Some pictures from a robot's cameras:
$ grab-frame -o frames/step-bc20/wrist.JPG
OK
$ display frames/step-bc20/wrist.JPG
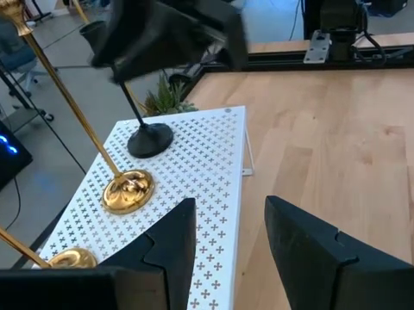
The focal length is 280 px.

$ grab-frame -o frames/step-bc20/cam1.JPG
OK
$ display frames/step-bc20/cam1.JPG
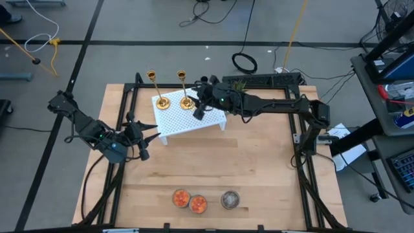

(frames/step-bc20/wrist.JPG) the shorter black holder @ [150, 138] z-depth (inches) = 16
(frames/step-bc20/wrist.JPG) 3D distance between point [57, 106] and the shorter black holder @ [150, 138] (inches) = 125
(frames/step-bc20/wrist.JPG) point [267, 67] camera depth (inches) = 30
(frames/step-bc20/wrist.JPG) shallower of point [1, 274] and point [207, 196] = point [1, 274]
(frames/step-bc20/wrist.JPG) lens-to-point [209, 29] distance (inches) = 9
